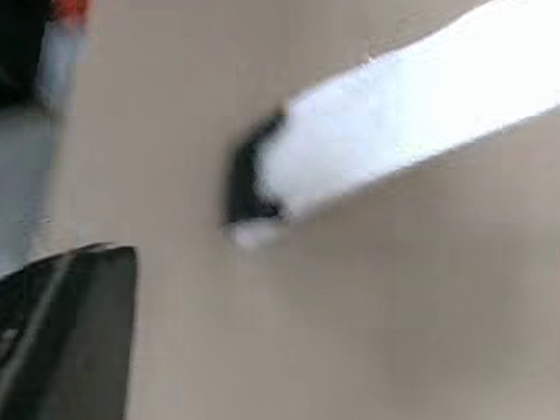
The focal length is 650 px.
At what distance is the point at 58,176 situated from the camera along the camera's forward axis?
13.1cm

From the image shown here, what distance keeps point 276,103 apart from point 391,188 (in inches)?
1.13

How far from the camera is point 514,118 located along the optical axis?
4.75 inches

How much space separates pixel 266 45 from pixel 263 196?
0.108ft

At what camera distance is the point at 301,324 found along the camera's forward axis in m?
0.11

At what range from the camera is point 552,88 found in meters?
0.12

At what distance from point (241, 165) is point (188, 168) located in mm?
10

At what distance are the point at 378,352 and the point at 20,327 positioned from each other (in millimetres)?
59

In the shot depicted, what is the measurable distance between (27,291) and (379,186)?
6.9cm

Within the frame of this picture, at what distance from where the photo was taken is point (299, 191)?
0.403 feet

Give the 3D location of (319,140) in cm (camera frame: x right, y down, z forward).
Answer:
(0.8, -1.4, 12.6)

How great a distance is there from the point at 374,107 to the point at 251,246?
0.04m

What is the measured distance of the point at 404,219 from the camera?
118 millimetres

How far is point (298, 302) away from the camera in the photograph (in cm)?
11.3

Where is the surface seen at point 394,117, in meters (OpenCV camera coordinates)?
(0.022, -0.018, 0.125)

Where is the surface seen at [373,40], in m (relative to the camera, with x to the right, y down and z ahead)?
(0.019, -0.034, 0.131)

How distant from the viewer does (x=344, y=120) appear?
0.13 m

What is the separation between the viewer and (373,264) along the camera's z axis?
0.12 m
